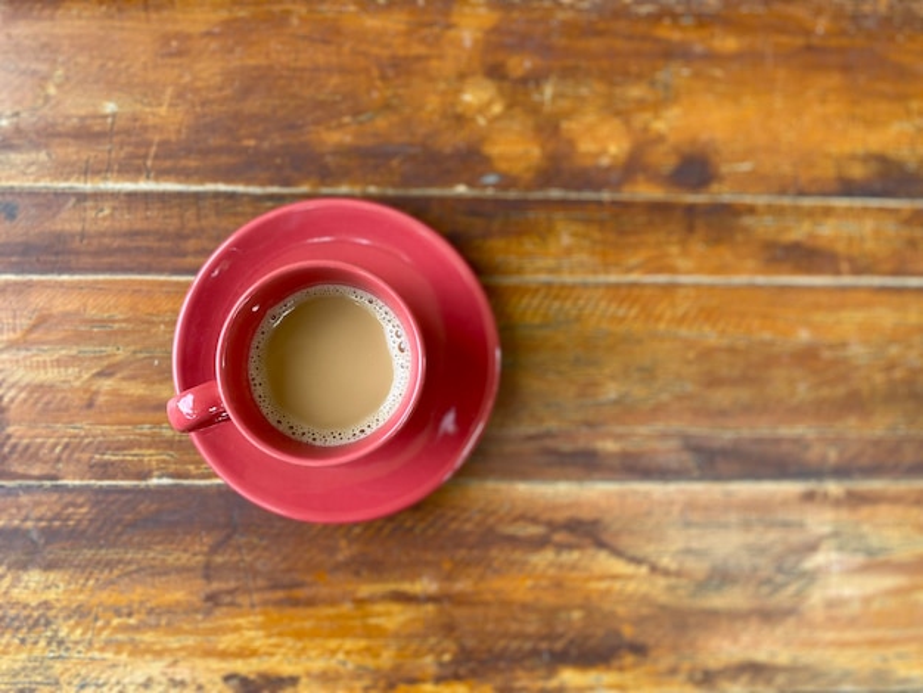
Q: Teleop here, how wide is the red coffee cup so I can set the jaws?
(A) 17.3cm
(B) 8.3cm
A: B
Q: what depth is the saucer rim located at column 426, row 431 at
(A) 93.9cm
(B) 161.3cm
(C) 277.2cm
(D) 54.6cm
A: D
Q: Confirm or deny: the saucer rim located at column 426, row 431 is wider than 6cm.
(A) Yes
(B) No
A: A
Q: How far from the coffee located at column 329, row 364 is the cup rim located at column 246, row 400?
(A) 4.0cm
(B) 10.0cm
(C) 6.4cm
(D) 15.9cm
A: A
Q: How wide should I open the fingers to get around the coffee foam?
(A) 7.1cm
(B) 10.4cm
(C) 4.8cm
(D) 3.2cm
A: A
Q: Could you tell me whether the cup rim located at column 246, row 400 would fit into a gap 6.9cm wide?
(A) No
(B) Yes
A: A
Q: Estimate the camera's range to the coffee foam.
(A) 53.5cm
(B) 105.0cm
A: A
